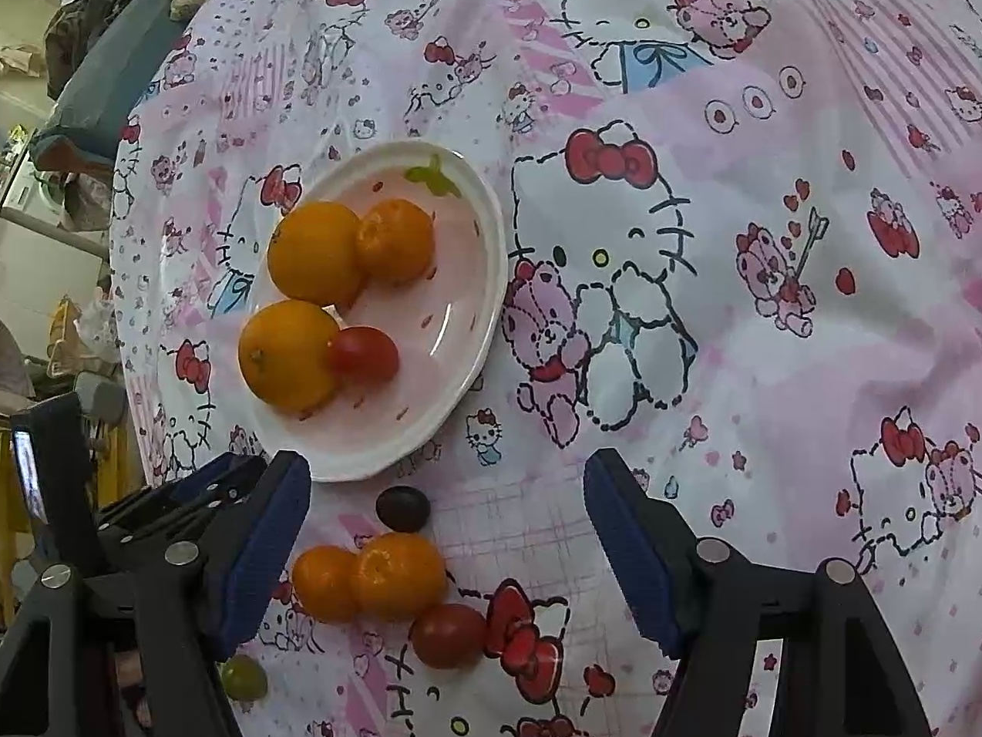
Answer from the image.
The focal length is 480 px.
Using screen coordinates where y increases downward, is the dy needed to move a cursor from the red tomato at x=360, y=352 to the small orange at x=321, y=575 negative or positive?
positive
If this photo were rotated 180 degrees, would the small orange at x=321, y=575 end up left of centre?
no
